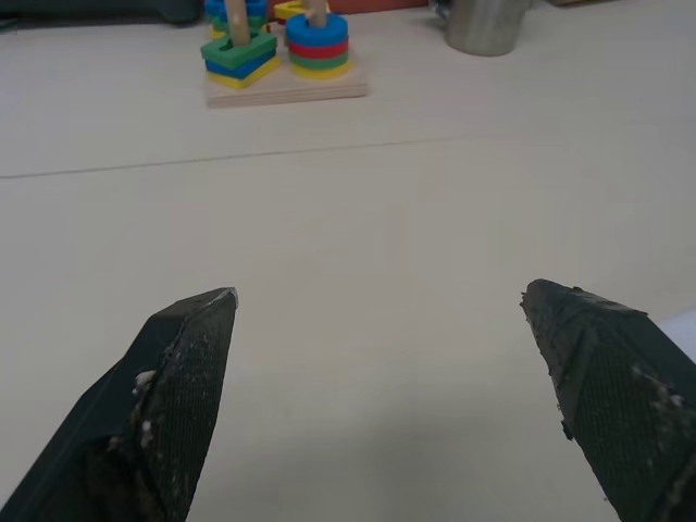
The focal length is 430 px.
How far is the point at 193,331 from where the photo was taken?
0.08m

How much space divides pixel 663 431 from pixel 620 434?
0.01 m

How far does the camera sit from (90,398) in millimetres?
61

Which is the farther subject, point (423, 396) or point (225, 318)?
point (423, 396)

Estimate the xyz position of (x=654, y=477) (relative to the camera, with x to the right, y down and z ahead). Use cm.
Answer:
(4.4, 3.1, 6.3)

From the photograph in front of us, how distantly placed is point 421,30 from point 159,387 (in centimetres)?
46.5

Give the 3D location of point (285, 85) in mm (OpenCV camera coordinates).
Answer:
(-49, -138, 333)

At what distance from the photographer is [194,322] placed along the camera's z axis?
77mm

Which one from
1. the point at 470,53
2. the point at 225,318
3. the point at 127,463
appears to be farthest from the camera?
the point at 470,53

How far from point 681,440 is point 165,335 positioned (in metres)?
0.08

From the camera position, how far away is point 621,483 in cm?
7.0

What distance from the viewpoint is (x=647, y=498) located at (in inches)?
2.51

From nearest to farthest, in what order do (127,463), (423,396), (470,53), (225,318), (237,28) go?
(127,463) < (225,318) < (423,396) < (237,28) < (470,53)

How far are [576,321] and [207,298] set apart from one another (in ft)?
0.24

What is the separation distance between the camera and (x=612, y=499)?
0.07 metres

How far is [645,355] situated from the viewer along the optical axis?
0.213 feet

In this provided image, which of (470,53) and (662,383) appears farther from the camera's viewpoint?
(470,53)

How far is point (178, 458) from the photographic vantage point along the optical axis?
6.9cm

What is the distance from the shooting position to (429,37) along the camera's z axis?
429 mm

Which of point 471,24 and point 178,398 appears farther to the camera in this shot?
point 471,24

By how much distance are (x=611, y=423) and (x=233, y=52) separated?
0.33 m

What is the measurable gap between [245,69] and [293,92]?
1.53 inches

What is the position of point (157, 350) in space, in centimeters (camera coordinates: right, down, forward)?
(-3.0, 1.4, 6.8)
